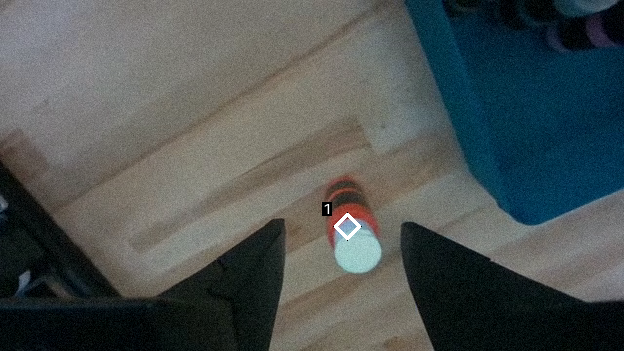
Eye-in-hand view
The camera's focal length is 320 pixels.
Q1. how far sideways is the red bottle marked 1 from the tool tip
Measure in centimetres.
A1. Right by 0.9 cm.

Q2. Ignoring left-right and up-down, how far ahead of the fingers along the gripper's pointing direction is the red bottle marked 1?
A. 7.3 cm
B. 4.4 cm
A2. A

